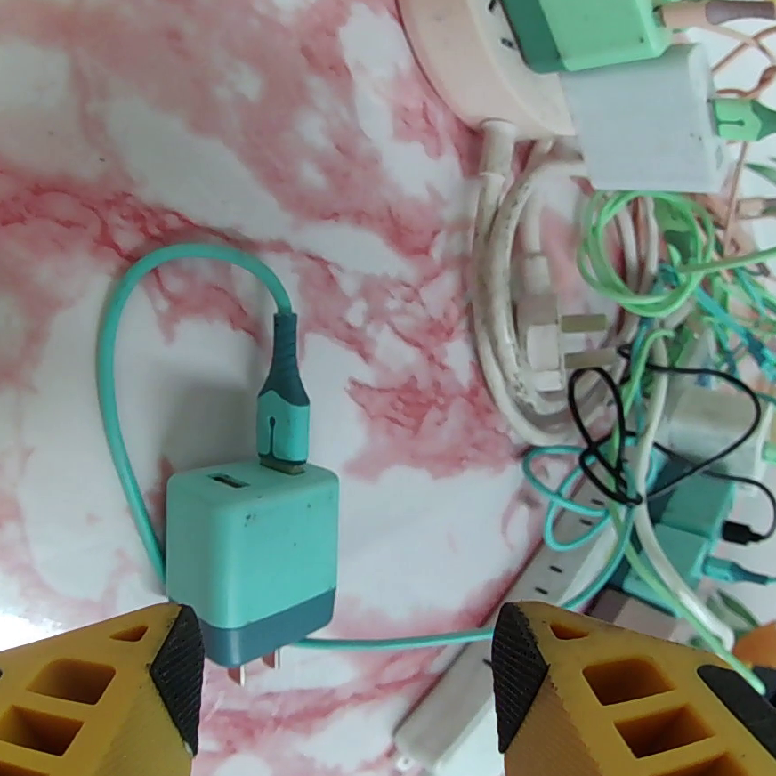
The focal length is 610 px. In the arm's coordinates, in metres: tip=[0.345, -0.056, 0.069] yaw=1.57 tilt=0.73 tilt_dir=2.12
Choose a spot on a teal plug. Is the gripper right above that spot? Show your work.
Teal plug: pixel (250, 541)
Going straight down, the gripper lands at: (188, 522)
Error right in the image ≈ 0.011 m
Error up in the image ≈ -0.004 m
Image right, in the arm's axes = (cos(yaw), sin(yaw)) = (cos(1.57), sin(1.57)) = (0.001, 1.000)
Image up, in the arm's axes = (-sin(yaw), cos(yaw)) = (-1.000, 0.001)
Move = error right · image right + error up · image up = 0.011 · (0.001, 1.000) + (-0.004) · (-1.000, 0.001) = (0.004, 0.011) m
New position = tip + move = (0.345, -0.056) + (0.004, 0.011) = (0.349, -0.045) m
Length of the move = √(0.004² + 0.011²) = 0.012 m
Lined up (within 0.02 m)? 0.012 < 0.02, so yes
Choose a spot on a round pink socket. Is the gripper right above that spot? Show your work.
Round pink socket: pixel (451, 21)
Going straight down, the gripper lands at: (188, 522)
Error right in the image ≈ 0.083 m
Error up in the image ≈ 0.132 m
Image right, in the arm's axes = (cos(yaw), sin(yaw)) = (cos(1.57), sin(1.57)) = (0.001, 1.000)
Image up, in the arm's axes = (-sin(yaw), cos(yaw)) = (-1.000, 0.001)
Move = error right · image right + error up · image up = 0.083 · (0.001, 1.000) + 0.132 · (-1.000, 0.001) = (-0.132, 0.083) m
New position = tip + move = (0.345, -0.056) + (-0.132, 0.083) = (0.213, 0.027) m
Length of the move = √((-0.132)² + 0.083²) = 0.156 m
Lined up (within 0.02 m)? 0.156 ≥ 0.02, so no
